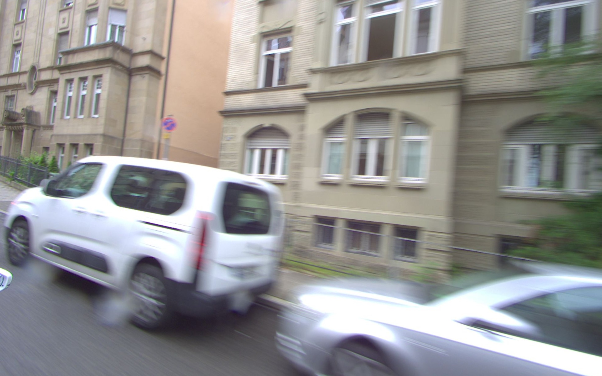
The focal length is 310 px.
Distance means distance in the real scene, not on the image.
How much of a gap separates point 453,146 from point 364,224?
9.75 ft

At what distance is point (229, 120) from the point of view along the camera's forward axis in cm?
1236

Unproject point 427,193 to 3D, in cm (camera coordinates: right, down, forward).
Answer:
(318, -6, 788)

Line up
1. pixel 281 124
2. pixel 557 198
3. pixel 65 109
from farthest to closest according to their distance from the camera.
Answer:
pixel 65 109 → pixel 281 124 → pixel 557 198

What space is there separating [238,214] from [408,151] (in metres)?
6.15

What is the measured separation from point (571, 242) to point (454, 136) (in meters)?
3.58

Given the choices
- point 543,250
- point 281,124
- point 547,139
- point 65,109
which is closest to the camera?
point 547,139

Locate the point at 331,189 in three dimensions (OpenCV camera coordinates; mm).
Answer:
(861, -186, 9103)

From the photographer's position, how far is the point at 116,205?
3.67 meters

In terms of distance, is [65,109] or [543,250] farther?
[65,109]

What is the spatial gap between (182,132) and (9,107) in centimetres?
1326

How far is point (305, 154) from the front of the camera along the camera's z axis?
377 inches

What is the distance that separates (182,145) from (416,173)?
1282cm

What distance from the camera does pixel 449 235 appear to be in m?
7.57

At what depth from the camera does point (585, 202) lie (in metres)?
6.42

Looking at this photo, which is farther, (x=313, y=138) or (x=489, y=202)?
(x=313, y=138)

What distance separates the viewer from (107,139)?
46.8 feet

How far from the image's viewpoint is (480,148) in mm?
8382

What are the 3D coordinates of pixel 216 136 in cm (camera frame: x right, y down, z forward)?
(-528, -354, 1901)

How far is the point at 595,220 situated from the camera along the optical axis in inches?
277

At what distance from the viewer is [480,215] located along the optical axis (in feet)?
27.2

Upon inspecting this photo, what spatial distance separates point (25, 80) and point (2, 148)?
14.1 ft
